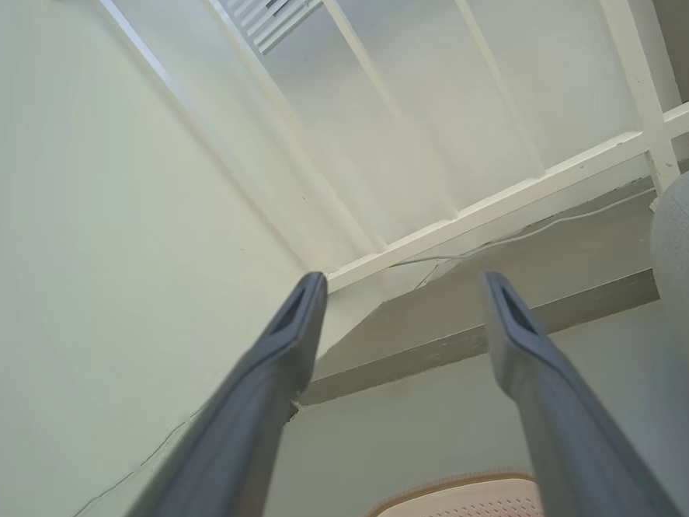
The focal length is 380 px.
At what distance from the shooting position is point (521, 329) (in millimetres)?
80

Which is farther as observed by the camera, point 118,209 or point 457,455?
point 118,209

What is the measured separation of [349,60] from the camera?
90.7cm

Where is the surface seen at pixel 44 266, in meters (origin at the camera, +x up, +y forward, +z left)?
(-0.015, 0.817, 0.599)

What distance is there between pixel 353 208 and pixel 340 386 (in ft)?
1.453

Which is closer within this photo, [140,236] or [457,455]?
[457,455]

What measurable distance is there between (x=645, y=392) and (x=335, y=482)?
58.2cm

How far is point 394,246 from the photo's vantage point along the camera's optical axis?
0.863 metres

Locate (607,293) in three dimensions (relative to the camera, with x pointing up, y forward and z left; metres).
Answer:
(-0.063, 0.623, -0.466)

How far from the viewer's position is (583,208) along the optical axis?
2.703 feet

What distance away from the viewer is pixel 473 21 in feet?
1.944

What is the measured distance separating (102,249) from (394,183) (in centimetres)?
69.9

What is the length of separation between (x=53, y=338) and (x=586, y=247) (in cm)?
110.9

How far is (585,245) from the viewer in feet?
2.394

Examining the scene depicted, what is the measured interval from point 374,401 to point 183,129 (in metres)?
0.757

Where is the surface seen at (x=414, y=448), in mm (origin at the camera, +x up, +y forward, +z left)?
(-357, 702, -132)

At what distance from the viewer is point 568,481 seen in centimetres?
5.3

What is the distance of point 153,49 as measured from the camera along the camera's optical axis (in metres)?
0.858

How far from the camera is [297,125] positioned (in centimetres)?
79.3

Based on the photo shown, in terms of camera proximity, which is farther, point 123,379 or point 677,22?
point 123,379

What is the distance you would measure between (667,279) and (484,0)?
0.693 metres
